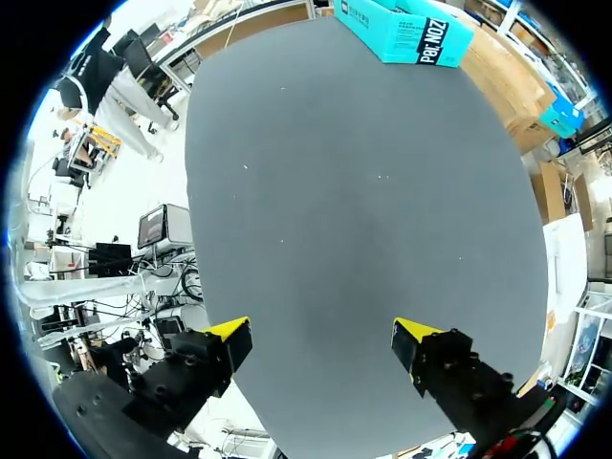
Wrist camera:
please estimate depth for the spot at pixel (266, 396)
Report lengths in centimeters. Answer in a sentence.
Measured from the camera, the spot at pixel (266, 396) is 27.1 cm away.

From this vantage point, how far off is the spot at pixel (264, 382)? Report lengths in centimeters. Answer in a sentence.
From where the picture was taken, the spot at pixel (264, 382) is about 27.3 cm away.

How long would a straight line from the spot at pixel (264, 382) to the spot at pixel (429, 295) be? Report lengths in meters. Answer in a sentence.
The vector from the spot at pixel (264, 382) to the spot at pixel (429, 295) has a length of 0.300 m.

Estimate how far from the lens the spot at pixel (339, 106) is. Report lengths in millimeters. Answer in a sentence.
Relative to the camera, the spot at pixel (339, 106) sits at a depth of 286 mm.

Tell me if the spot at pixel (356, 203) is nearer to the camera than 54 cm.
yes

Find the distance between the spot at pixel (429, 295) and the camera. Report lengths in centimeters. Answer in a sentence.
The spot at pixel (429, 295) lies at roughly 25.5 cm from the camera.

